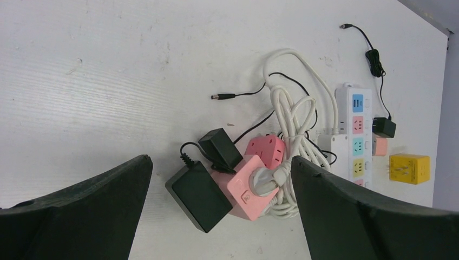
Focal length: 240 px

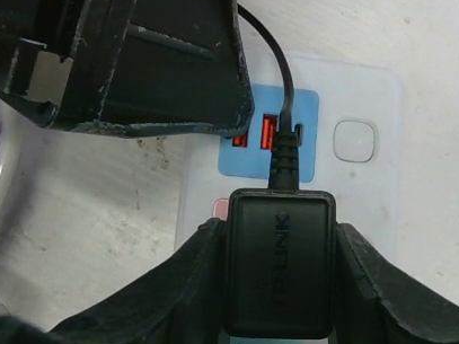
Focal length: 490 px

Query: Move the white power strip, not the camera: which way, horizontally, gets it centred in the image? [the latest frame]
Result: Left
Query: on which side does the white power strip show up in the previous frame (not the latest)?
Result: Right
